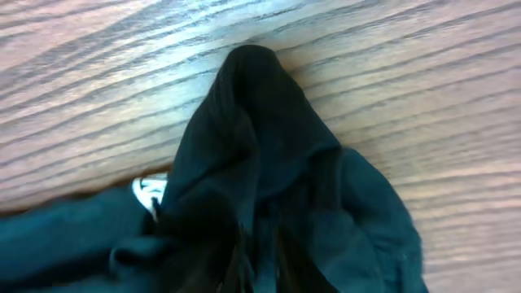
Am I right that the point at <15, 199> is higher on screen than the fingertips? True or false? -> true
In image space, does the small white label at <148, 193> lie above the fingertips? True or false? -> true
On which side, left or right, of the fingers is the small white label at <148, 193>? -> left
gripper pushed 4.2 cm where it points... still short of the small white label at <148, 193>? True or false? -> true
